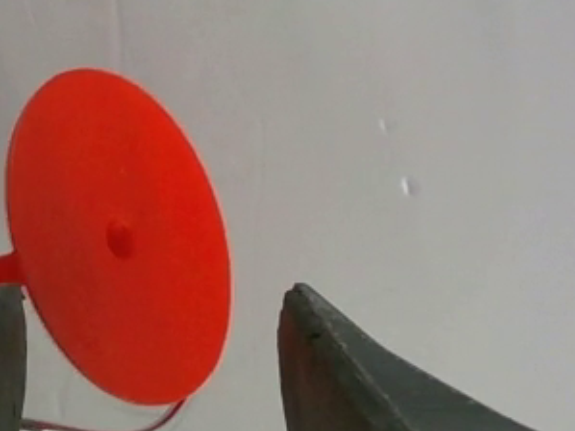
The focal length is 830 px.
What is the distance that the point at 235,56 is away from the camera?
0.950 feet

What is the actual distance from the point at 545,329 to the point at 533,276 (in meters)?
0.02

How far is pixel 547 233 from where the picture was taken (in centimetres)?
27.0

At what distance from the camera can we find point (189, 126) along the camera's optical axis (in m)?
0.30

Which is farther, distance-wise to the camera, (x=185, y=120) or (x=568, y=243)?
(x=185, y=120)

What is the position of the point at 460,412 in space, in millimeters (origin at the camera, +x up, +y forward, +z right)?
(-21, 93, 18)

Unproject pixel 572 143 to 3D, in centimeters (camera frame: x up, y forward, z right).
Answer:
(2.1, 25.9, 8.2)

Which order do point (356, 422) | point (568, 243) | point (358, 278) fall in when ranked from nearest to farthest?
point (356, 422) < point (568, 243) < point (358, 278)

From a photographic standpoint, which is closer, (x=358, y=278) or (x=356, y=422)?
(x=356, y=422)

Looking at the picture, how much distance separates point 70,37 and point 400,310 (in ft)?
0.52

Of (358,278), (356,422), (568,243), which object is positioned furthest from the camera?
(358,278)

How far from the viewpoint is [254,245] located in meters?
0.31

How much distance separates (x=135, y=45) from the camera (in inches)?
11.91

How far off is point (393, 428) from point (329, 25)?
0.675 ft

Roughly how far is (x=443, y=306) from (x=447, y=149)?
2.15 inches

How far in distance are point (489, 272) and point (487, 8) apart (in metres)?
0.08

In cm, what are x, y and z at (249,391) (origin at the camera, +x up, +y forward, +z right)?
(-7.0, 33.3, -1.6)

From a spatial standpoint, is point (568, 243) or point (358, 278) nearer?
point (568, 243)

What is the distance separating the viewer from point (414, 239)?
0.940 ft

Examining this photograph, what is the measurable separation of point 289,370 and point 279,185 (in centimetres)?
16.7

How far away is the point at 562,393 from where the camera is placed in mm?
284

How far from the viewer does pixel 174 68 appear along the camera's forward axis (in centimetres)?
30.0

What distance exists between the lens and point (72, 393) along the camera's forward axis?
0.37 m
